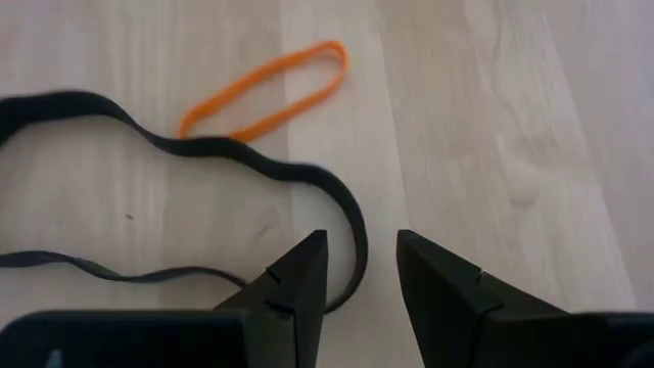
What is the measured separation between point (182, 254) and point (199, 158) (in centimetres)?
3.7

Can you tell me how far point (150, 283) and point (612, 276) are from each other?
186 millimetres

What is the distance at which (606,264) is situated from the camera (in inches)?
5.54

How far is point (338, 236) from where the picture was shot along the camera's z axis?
0.13 meters

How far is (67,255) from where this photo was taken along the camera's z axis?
114 millimetres

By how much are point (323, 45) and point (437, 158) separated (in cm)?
7.2

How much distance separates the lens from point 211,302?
11.7 cm

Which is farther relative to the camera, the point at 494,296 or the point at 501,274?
the point at 501,274

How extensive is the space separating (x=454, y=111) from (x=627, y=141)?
0.296 ft

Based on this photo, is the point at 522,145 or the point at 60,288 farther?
the point at 522,145

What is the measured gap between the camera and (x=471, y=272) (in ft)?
0.24

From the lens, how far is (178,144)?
126 millimetres

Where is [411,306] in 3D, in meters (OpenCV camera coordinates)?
(0.023, 0.033, 0.092)

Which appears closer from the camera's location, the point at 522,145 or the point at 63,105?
the point at 63,105

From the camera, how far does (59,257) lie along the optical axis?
113 mm

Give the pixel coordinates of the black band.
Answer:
(204,153)

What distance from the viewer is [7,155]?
0.396 feet

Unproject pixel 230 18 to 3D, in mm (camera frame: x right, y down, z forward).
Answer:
(-45, -76, 149)
